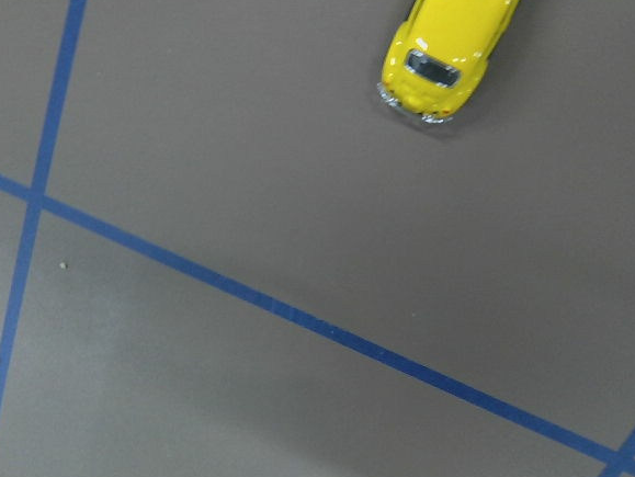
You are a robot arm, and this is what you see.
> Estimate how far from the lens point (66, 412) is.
Approximately 14.9 inches.
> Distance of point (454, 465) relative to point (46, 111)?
13.5 inches or so.
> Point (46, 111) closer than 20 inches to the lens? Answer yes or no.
Yes.
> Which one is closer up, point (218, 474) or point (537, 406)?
Point (537, 406) is closest.
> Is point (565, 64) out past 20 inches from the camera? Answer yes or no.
No.
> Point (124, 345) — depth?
Depth: 13.8 inches.
